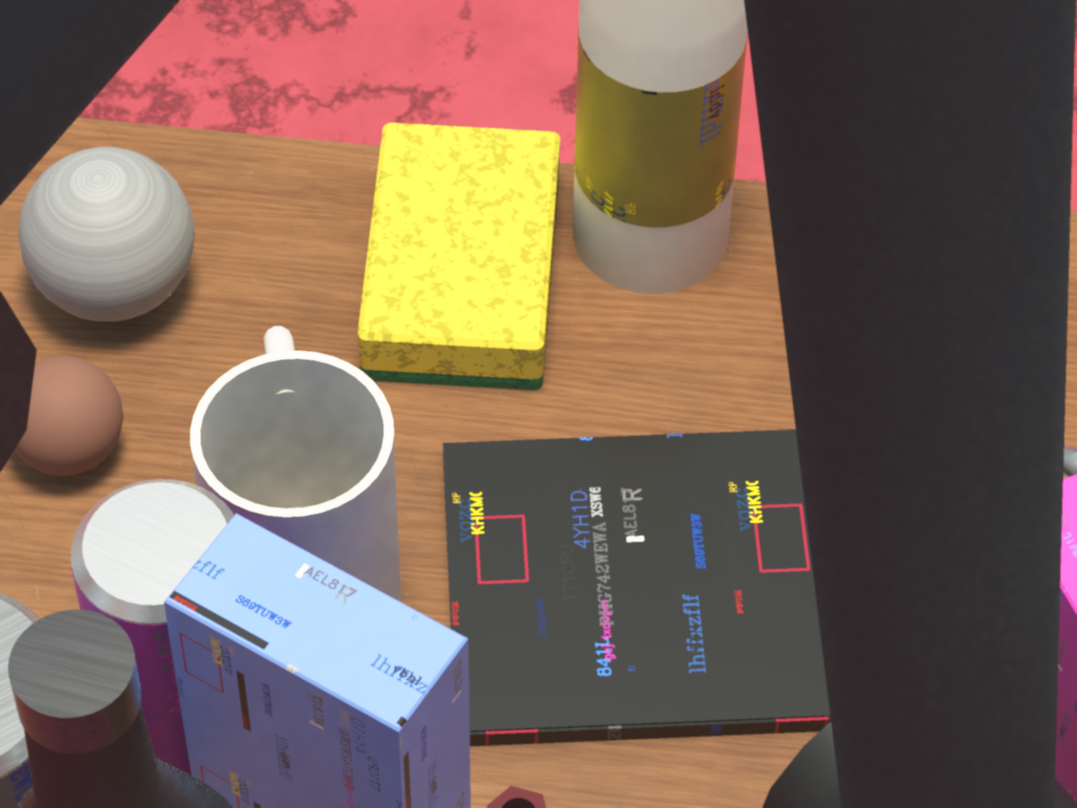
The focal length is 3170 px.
### Depth-wise, how much farther is the sponge at column 460, row 257 than the point at column 385, row 783? Roughly is fine. Tell me briefly.
About 249 mm.

### The ball at column 106, row 234 or the point at column 299, row 98, farther from camera? Answer in a sentence.
The point at column 299, row 98 is farther.

### which of the point at column 874, row 55 and the point at column 758, row 675 does the camera see from farther away
Answer in a sentence.
The point at column 758, row 675 is deeper.

